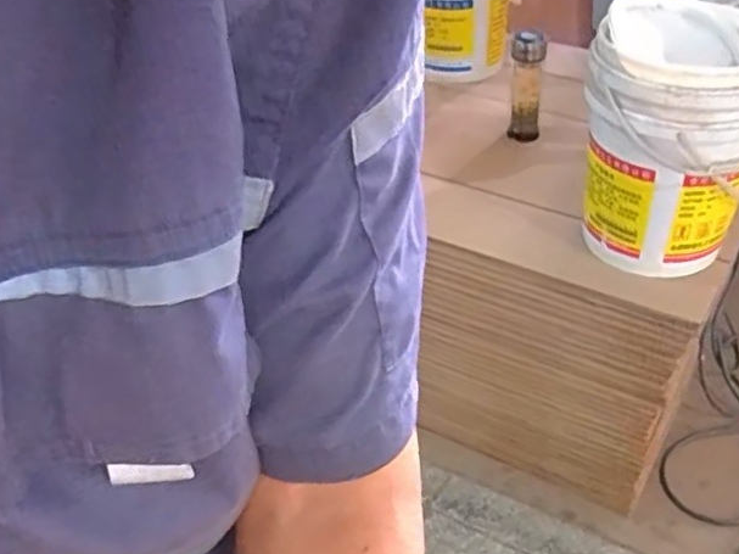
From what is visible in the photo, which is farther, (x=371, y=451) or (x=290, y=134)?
(x=371, y=451)

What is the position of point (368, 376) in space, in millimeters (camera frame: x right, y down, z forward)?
(0, 38, 271)

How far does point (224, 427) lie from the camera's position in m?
0.225

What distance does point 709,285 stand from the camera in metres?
1.174

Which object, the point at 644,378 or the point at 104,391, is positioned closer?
the point at 104,391

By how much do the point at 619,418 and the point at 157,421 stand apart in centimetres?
121.4

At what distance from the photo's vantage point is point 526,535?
4.601ft

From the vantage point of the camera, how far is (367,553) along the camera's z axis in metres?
0.279

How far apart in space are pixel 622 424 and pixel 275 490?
44.76 inches

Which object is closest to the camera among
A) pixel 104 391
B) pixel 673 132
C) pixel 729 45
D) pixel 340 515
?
pixel 104 391

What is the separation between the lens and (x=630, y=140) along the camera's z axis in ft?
3.350

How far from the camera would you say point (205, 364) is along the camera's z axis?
20.9cm

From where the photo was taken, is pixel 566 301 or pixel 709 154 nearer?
pixel 709 154

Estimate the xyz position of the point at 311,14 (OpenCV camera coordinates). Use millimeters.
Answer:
(-15, -72, 216)

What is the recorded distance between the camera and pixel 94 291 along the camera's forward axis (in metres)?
0.210

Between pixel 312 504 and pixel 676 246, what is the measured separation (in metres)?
0.973

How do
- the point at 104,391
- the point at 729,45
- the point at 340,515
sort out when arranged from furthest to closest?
1. the point at 729,45
2. the point at 340,515
3. the point at 104,391

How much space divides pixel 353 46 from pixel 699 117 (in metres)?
0.865

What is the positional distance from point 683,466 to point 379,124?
150.2 centimetres

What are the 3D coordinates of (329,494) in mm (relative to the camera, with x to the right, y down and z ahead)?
(-16, 89, 286)

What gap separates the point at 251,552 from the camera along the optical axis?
0.298 meters

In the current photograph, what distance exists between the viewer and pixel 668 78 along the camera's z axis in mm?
949

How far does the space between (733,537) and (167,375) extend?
1484mm
